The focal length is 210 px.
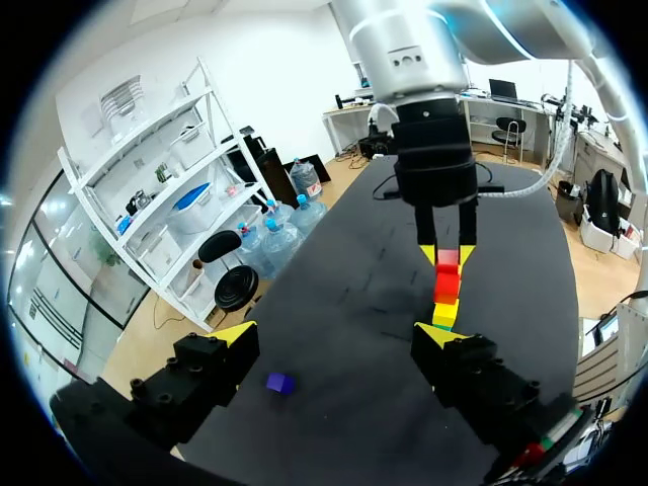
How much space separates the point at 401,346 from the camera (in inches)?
11.97

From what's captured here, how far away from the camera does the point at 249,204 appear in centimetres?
175.5

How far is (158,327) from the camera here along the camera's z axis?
5.068 ft

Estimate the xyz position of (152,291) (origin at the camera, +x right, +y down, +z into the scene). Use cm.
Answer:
(-243.0, 58.1, 204.0)

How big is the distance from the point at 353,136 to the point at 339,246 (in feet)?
10.37

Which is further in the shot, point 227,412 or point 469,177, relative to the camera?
point 227,412

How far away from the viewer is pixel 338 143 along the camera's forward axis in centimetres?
281.0

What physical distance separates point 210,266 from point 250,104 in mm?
1645

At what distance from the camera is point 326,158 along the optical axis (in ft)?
9.18

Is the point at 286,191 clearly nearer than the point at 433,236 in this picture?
No

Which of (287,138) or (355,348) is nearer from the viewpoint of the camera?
(355,348)

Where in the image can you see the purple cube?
(279, 384)

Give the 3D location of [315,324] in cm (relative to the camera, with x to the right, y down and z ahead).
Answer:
(-3.5, 14.4, 38.2)

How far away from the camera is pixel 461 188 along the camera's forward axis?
0.13 metres

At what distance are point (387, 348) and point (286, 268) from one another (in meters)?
0.31

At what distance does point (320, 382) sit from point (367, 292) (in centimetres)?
18.9

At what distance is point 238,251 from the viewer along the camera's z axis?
1329mm

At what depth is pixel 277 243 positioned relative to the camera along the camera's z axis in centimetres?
127.3
